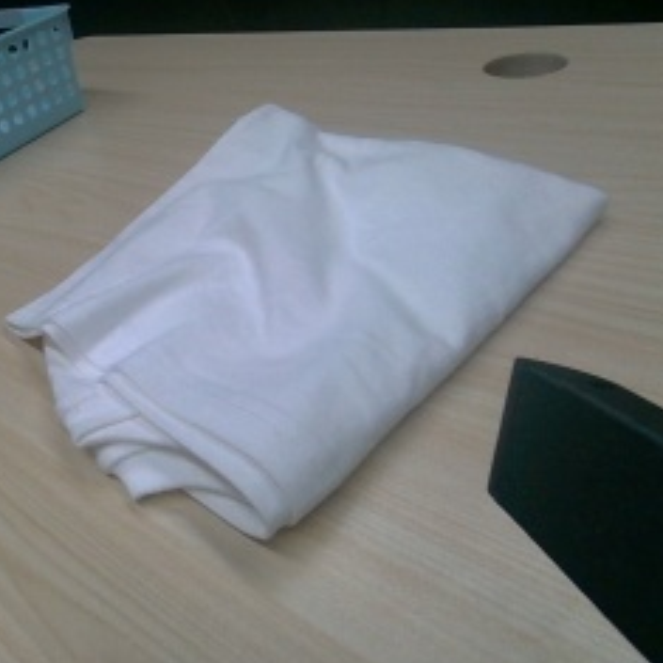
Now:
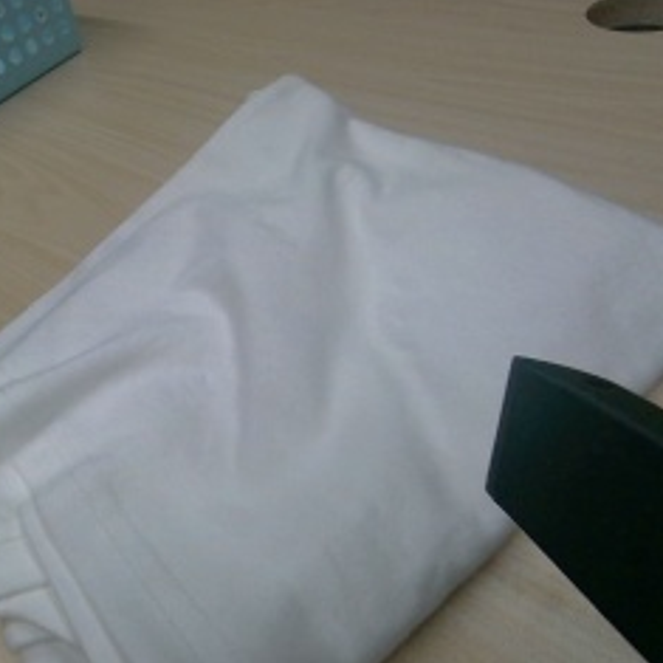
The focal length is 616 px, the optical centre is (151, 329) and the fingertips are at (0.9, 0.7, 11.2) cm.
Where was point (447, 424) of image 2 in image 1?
[416, 292]
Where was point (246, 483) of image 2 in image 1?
[275, 341]
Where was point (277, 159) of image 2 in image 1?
[268, 154]
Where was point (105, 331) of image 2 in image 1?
[151, 266]
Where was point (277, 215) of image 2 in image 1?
[275, 183]
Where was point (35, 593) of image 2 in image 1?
[125, 423]
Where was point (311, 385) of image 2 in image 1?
[314, 282]
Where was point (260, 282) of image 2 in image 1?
[268, 223]
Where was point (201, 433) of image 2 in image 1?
[236, 319]
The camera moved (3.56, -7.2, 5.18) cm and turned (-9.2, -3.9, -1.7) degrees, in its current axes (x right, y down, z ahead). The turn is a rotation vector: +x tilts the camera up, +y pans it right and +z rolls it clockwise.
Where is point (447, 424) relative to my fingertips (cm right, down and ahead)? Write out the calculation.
Same point in image 1: (416, 292)
Lens distortion: small
Without the rotation = (416, 292) rotated by (9.2, 3.9, 1.7) degrees = (477, 197)
Parallax in y = 197 − 424 = -227 px
Pixels from centre = 197 − 329 = -132 px
Depth = (focal length × move down − pixels from centre × move ahead) ÷ parallax = (616 × (-7.2) − (-132) × 5.18) ÷ (-227) = (-4435.2 − (-683.76)) ÷ (-227) = -3751.44 ÷ (-227) = 16.5 cm
Right of the camera = (x − centre x) × depth ÷ focal length = (447 − 151) × 16.5 ÷ 616 = 7.9 cm
Down from the camera = (y − centre y) × depth ÷ focal length = (424 − 329) × 16.5 ÷ 616 = 2.5 cm
From the fingertips = (right, down, depth) − fingertips = (7.9, 2.5, 16.5) − (0.9, 0.7, 11.2) = (7.0, 1.8, 5.3) cm
Would the fingertips close on that exact spot? no
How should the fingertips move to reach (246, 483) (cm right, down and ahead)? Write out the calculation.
Same point in image 1: (275, 341)
Lens distortion: small
Without the rotation = (275, 341) rotated by (9.2, 3.9, 1.7) degrees = (322, 245)
Parallax in y = 245 − 483 = -238 px
Pixels from centre = 245 − 329 = -84 px
Depth = (focal length × move down − pixels from centre × move ahead) ÷ parallax = (616 × (-7.2) − (-84) × 5.18) ÷ (-238) = (-4435.2 − (-435.12)) ÷ (-238) = -4000.08 ÷ (-238) = 16.8 cm
Right of the camera = (x − centre x) × depth ÷ focal length = (246 − 151) × 16.8 ÷ 616 = 2.6 cm
Down from the camera = (y − centre y) × depth ÷ focal length = (483 − 329) × 16.8 ÷ 616 = 4.2 cm
From the fingertips = (right, down, depth) − fingertips = (2.6, 4.2, 16.8) − (0.9, 0.7, 11.2) = (1.7, 3.5, 5.6) cm
Would the fingertips close on that exact spot? no
